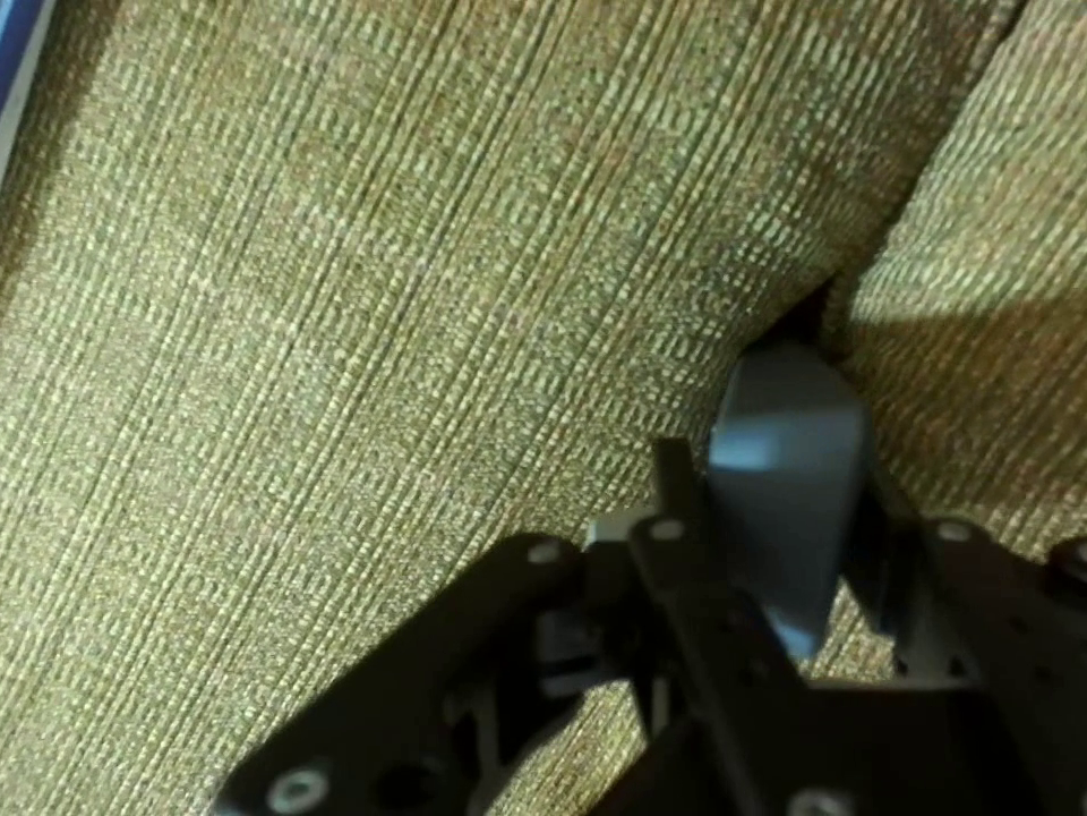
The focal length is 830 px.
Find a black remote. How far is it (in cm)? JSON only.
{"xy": [790, 441], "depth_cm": 14.4}
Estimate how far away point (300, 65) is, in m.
0.194
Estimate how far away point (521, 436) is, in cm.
21.3
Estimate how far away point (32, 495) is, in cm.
22.9
